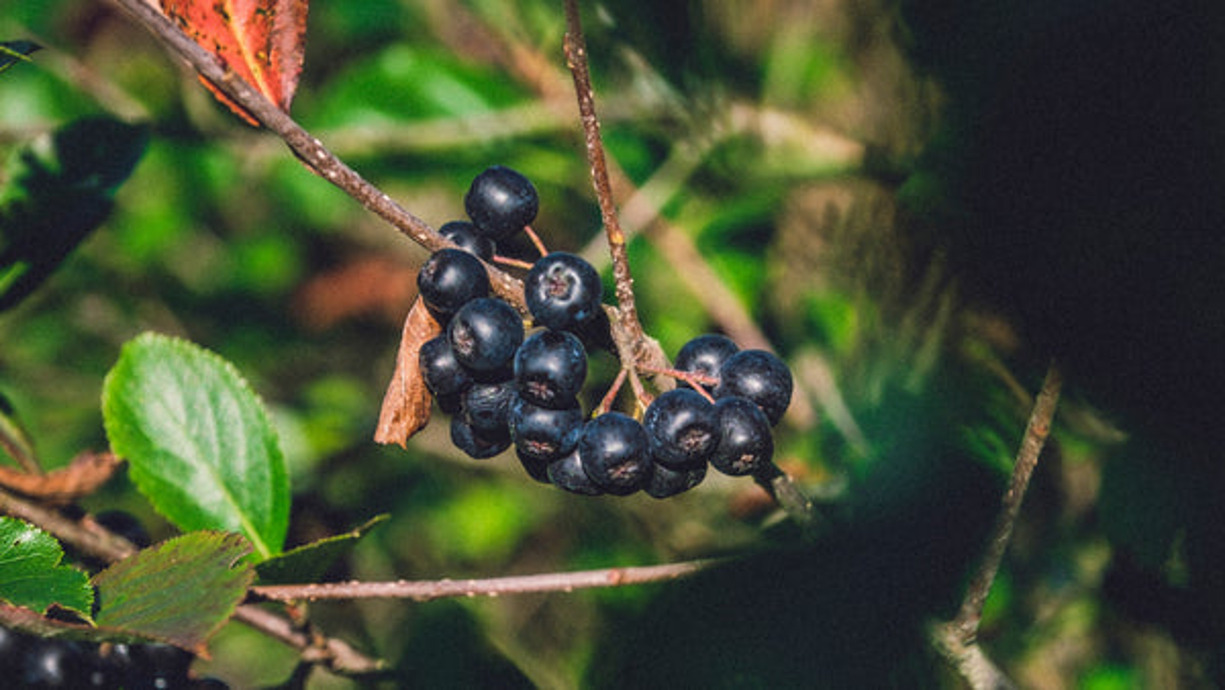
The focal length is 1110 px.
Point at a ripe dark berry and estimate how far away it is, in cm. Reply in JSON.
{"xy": [562, 290], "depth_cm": 13.4}
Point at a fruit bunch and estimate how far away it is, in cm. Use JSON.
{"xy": [556, 368], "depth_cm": 13.5}
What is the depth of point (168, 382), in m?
0.174
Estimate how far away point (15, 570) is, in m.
0.130
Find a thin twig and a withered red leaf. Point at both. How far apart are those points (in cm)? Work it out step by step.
Thin twig: at (488, 584), depth ≈ 13.3 cm
Withered red leaf: at (407, 382), depth ≈ 14.9 cm
Difference in the image plane ≈ 2.7 cm
Depth difference = 14.9 - 13.3 = 1.6 cm
Distance = sqrt(difference in the image plane^2 + depth difference^2) = sqrt(2.7^2 + 1.6^2) = 3.1 cm
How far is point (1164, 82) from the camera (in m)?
0.136
